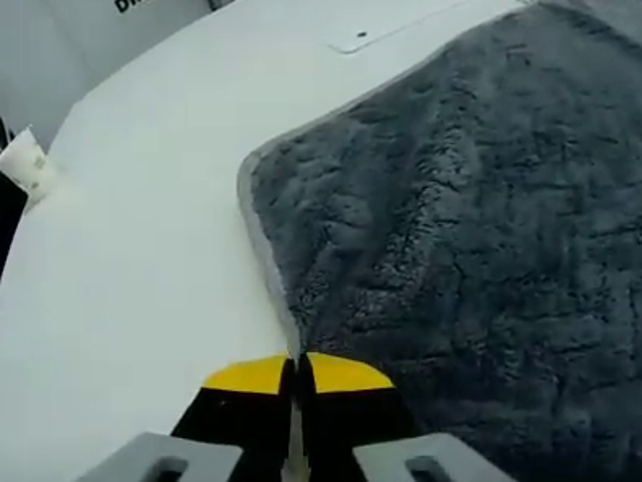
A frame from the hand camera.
Query: distance from the white cup at (x=28, y=164) to the white table at (x=141, y=237) (cm)?
Result: 28.4
Query: Is the distance from the camera to the white table at (x=141, y=237) smaller than the distance from the camera to point (x=237, y=12)?
Result: Yes
Query: Please tell me the depth of the white cup at (x=28, y=164) as seen from the camera. In cm, please.
Result: 31.3
Query: Looking at this photo, what's the depth of the dark grey towel at (x=530, y=237) (cm)?
Result: 11.8
Query: For this image, determine the depth of point (x=428, y=305). In cm, please.
Result: 12.1
